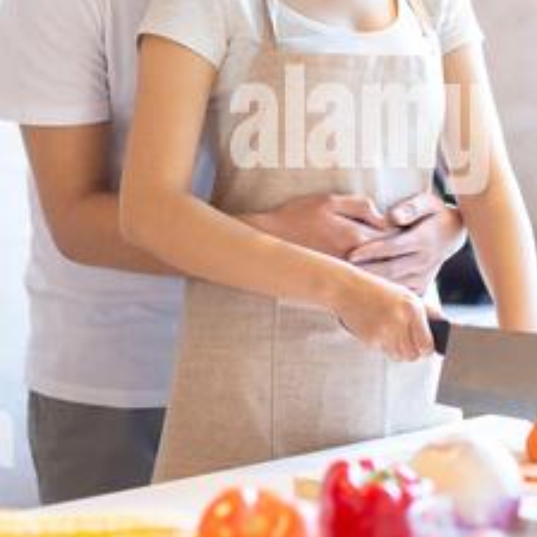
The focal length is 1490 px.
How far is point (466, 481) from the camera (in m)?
0.978
